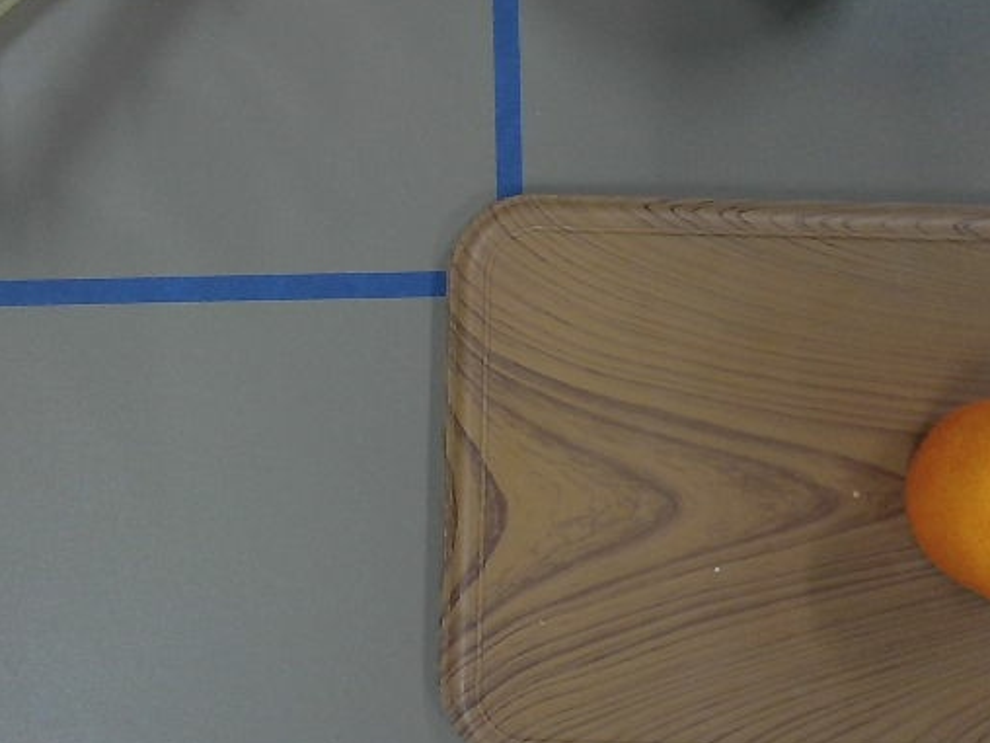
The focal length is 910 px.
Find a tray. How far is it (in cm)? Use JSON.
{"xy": [696, 389], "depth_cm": 33.7}
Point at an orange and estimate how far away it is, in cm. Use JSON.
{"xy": [951, 463], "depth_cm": 30.5}
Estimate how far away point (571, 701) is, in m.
0.34
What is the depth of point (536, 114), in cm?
35.0
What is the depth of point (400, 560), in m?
0.35
